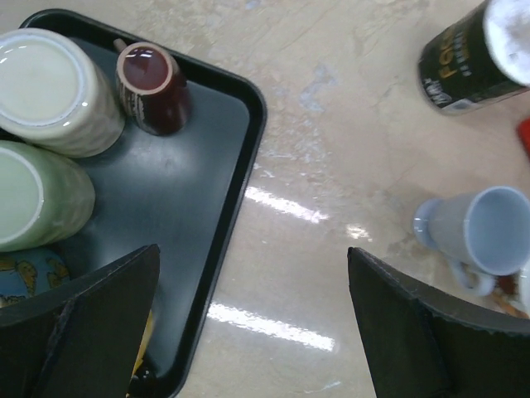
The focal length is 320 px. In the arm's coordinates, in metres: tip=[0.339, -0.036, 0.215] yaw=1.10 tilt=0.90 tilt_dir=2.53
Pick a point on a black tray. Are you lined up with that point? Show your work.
Black tray: pixel (199, 174)
Going straight down, the gripper lands at: (228, 234)
Error right in the image ~ -0.030 m
Error up in the image ~ 0.062 m
Image right, in the arm's axes = (cos(yaw), sin(yaw)) = (cos(1.10), sin(1.10)) = (0.454, 0.891)
Image up, in the arm's axes = (-sin(yaw), cos(yaw)) = (-0.891, 0.454)
Move = error right * image right + error up * image up = -0.030 * (0.454, 0.891) + 0.062 * (-0.891, 0.454) = (-0.069, 0.001) m
Goal = tip + move = (0.339, -0.036) + (-0.069, 0.001) = (0.270, -0.035) m
Distance to move = sqrt((-0.069)**2 + 0.001**2) = 0.069 m
Lined up (within 0.02 m)? 0.069 >= 0.02, so no
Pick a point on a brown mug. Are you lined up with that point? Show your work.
Brown mug: pixel (153, 83)
Going straight down, the gripper lands at: (228, 234)
Error right in the image ~ -0.064 m
Error up in the image ~ 0.121 m
Image right, in the arm's axes = (cos(yaw), sin(yaw)) = (cos(1.10), sin(1.10)) = (0.454, 0.891)
Image up, in the arm's axes = (-sin(yaw), cos(yaw)) = (-0.891, 0.454)
Move = error right * image right + error up * image up = -0.064 * (0.454, 0.891) + 0.121 * (-0.891, 0.454) = (-0.137, -0.002) m
Goal = tip + move = (0.339, -0.036) + (-0.137, -0.002) = (0.202, -0.038) m
Distance to move = sqrt((-0.137)**2 + (-0.002)**2) = 0.137 m
Lined up (within 0.02 m)? 0.137 >= 0.02, so no
